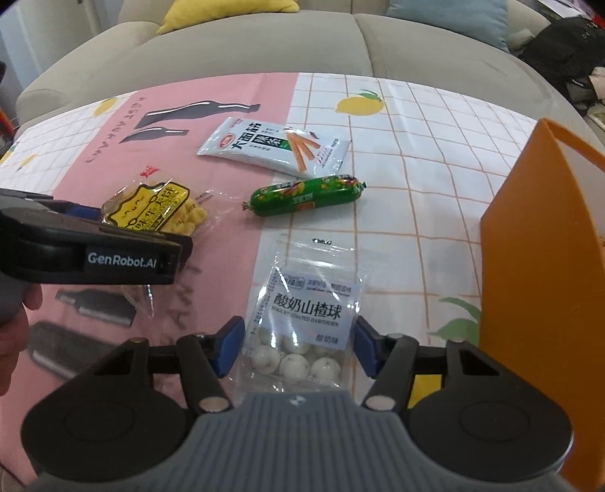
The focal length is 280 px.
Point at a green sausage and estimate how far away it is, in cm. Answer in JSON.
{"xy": [331, 190], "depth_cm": 20.9}
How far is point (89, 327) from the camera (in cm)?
16.9
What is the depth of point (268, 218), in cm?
21.8
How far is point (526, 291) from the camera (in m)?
0.12
